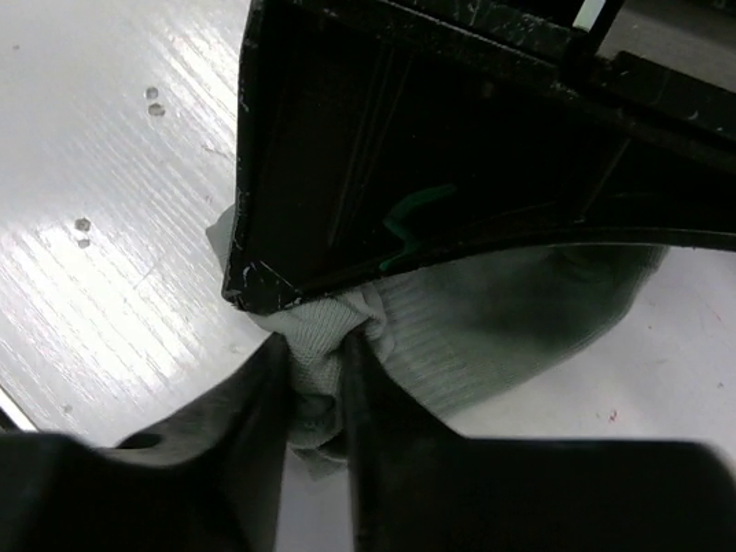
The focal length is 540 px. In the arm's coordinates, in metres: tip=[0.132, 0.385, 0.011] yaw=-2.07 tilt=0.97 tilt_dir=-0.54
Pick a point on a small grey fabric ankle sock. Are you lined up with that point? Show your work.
Small grey fabric ankle sock: at (460, 331)
Going straight down, the gripper lands at: (317, 344)
Error right in the image ≈ 0.041 m
Error up in the image ≈ 0.004 m
Image right, in the arm's axes = (cos(yaw), sin(yaw)) = (cos(-2.07), sin(-2.07)) = (-0.479, -0.878)
Image up, in the arm's axes = (-sin(yaw), cos(yaw)) = (0.878, -0.479)
Move = error right × image right + error up × image up = 0.041 × (-0.479, -0.878) + 0.004 × (0.878, -0.479) = (-0.016, -0.038) m
Goal = tip + move = (0.132, 0.385) + (-0.016, -0.038) = (0.116, 0.347) m
Length of the move = √((-0.016)² + (-0.038)²) = 0.041 m
Lined up (within 0.02 m)? 0.041 ≥ 0.02, so no
